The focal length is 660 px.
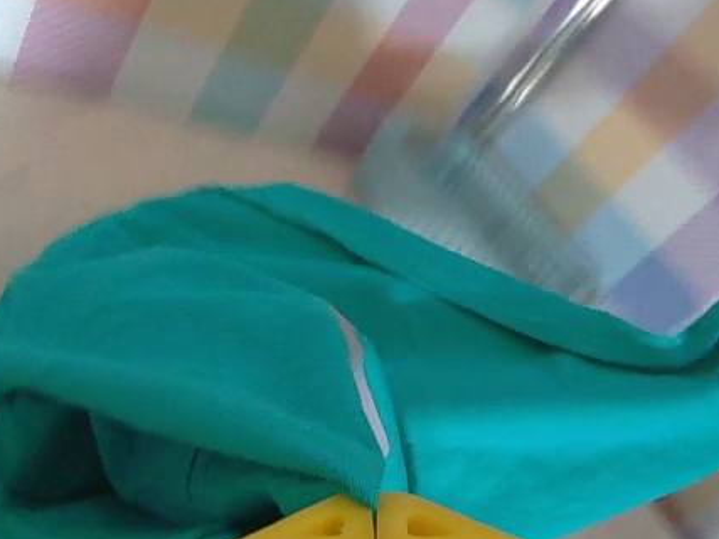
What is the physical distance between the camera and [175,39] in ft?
2.06

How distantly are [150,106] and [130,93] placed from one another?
0.03 meters

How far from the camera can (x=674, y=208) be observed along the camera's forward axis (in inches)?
30.84

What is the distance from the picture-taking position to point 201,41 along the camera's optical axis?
0.64 meters

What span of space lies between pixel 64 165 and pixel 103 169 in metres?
0.03

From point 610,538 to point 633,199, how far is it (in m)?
0.41

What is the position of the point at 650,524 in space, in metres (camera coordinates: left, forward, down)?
(-0.303, 0.673, 0.265)

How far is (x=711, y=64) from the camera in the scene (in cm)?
76.3

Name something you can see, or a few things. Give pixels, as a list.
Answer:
- teal cloth (179, 362)

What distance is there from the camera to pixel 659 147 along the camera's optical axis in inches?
31.51

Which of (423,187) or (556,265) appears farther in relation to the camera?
(556,265)

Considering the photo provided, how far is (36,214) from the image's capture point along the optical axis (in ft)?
1.58

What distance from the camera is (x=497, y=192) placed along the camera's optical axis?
888 millimetres

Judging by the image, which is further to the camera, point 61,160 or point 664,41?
point 664,41

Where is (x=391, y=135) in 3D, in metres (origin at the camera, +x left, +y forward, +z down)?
(-0.036, 0.749, -0.151)

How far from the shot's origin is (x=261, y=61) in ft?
2.29

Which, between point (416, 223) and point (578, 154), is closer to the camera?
point (416, 223)

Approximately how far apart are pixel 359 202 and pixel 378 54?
0.564ft
